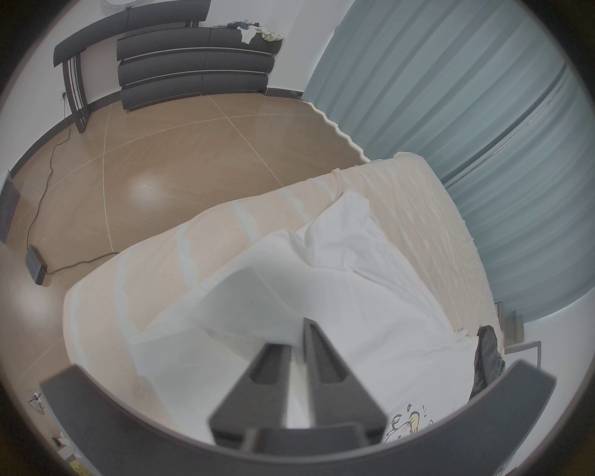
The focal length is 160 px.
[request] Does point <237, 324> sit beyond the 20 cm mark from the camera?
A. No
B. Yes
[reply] A
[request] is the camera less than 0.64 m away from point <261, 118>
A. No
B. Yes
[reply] A
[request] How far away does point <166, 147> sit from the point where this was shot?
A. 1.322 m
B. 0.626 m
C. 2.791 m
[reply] B
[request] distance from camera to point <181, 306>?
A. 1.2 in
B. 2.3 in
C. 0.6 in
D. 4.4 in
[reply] D
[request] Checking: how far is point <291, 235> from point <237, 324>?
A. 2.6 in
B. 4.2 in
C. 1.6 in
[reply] B
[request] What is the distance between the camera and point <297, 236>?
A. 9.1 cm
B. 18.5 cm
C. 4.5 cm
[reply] B
